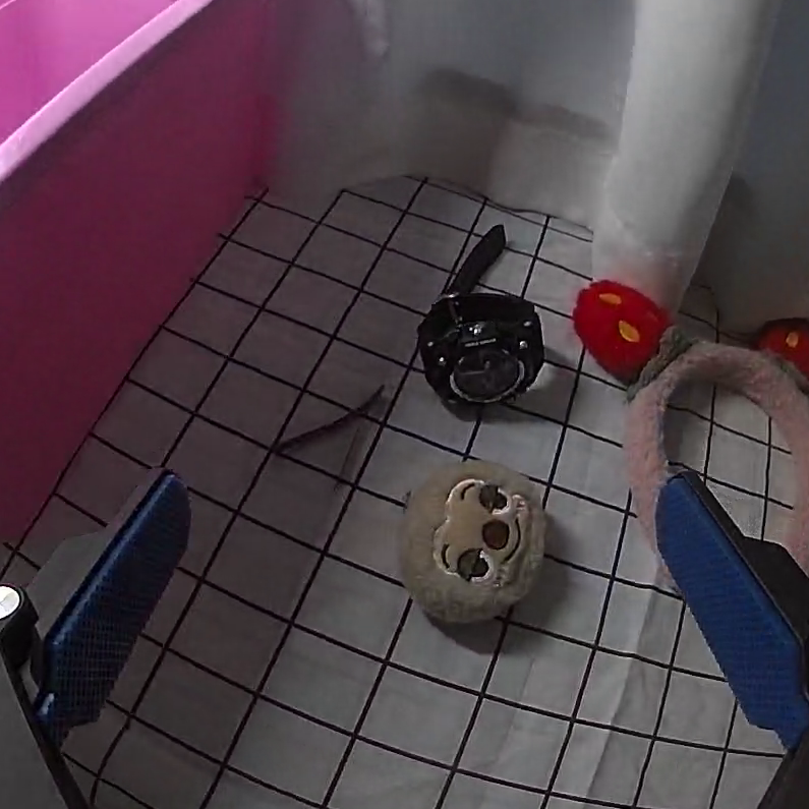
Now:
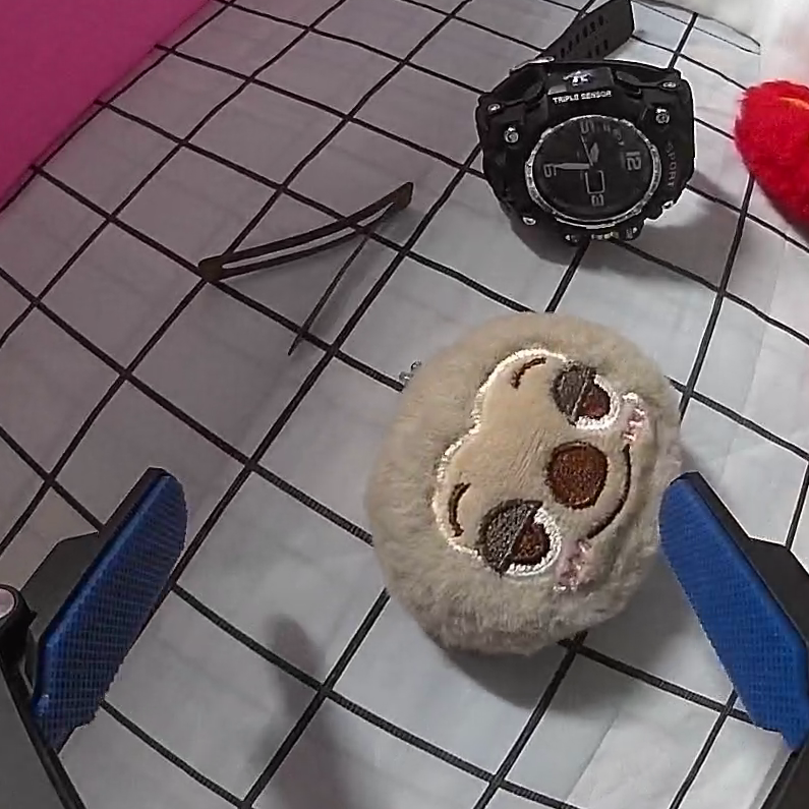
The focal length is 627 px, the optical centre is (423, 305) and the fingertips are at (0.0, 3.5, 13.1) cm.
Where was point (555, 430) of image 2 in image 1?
[483, 516]
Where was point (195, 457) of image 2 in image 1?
[291, 555]
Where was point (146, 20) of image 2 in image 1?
[182, 264]
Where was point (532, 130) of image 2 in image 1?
[453, 358]
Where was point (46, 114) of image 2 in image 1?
[131, 342]
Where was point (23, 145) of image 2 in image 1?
[116, 362]
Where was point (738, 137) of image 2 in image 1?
[575, 321]
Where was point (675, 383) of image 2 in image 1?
[540, 481]
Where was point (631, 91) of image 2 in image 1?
[506, 333]
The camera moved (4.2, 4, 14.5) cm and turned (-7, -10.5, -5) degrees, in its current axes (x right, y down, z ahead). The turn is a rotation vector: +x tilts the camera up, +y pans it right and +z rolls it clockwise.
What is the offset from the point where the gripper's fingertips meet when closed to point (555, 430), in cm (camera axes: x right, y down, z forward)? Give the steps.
Match in image 1: (483, 516)
Lens distortion: too large to triangulate
Estimated depth ≈ 12.2 cm
Right of the camera = (x - centre x) × depth / focal length = (555 - 423) × 12.2 / 627 = 2.6 cm
Down from the camera = (y - centre y) × depth / focal length = (430 - 305) × 12.2 / 627 = 2.4 cm
From the fingertips = (right, down, depth) - fingertips = (2.6, 2.4, 12.2) - (0.0, 3.5, 13.1) = (2.6, -1.1, -0.9) cm
Would closing now pinch that exact spot? maybe
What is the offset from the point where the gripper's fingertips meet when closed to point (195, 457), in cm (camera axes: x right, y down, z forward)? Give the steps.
Match in image 1: (291, 555)
Lens distortion: noticeable, but triangulation still works here
With the camera's turn undone = (291, 555) rotated by (7, 10.5, 5) degrees = (394, 459)
Shift in x = 394 - 195 = 199 px
Pixels from centre = 394 - 423 = -29 px
Depth = (focal length × move right - pixels from centre × move ahead) / shift = (627 × 4.2 - (-29) × 14.5) / 199 = (2633.4 - (-420.5)) / 199 = 3053.9 / 199 = 15.3 cm
Right of the camera ≈ -6.0 cm
Down from the camera ≈ 4.0 cm
From the fingertips = (right, down, depth) - fingertips = (-6.0, 4.0, 15.3) - (0.0, 3.5, 13.1) = (-6.0, 0.5, 2.2) cm
Would closing now pinch that exact spot? no
